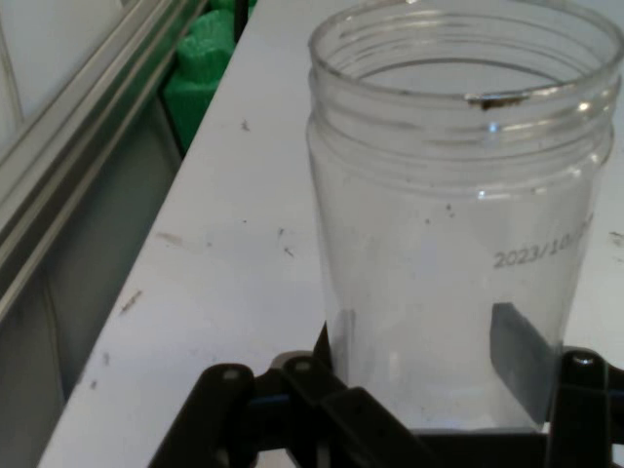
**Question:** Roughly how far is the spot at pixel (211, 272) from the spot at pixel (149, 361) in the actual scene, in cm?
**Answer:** Approx. 6.6 cm.

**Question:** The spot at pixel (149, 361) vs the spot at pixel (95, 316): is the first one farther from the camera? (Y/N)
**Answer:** N.

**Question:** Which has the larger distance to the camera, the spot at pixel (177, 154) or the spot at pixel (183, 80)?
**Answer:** The spot at pixel (177, 154).

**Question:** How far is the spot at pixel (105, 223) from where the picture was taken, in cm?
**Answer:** Approx. 72.4 cm.

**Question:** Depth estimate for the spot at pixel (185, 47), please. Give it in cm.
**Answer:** Approx. 72.4 cm.

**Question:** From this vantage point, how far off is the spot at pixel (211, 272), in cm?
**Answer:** Approx. 36.0 cm.

